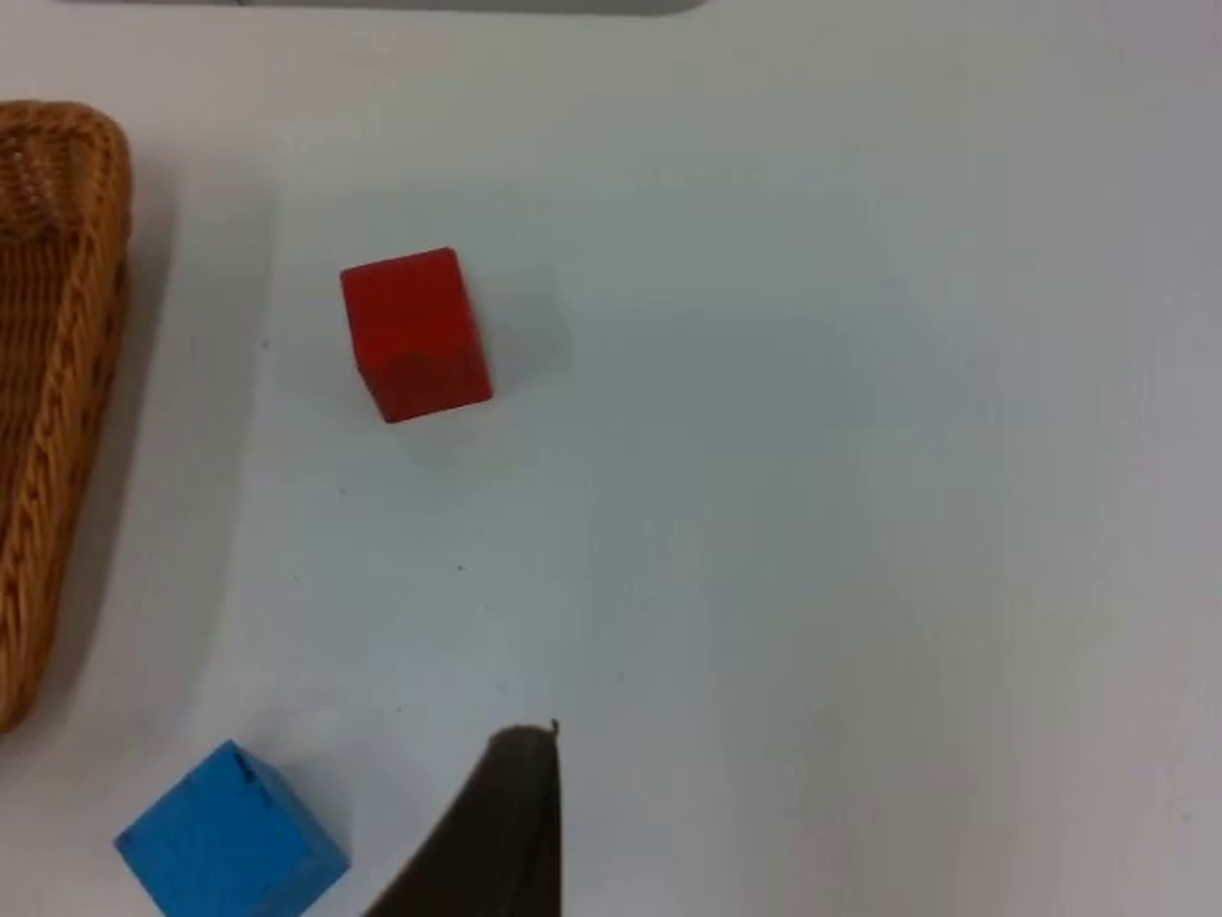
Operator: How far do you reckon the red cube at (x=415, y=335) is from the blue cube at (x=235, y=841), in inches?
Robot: 7.8
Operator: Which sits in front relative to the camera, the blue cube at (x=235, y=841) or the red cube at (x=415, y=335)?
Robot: blue cube
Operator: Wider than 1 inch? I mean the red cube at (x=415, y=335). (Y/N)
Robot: Y
